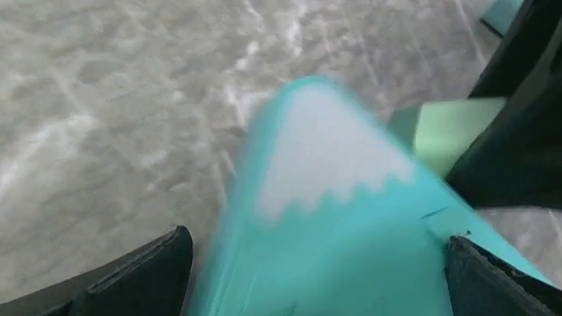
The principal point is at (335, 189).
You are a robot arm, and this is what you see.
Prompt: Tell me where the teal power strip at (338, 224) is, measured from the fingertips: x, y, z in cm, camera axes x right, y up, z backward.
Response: [0.7, 0.7, 1.2]

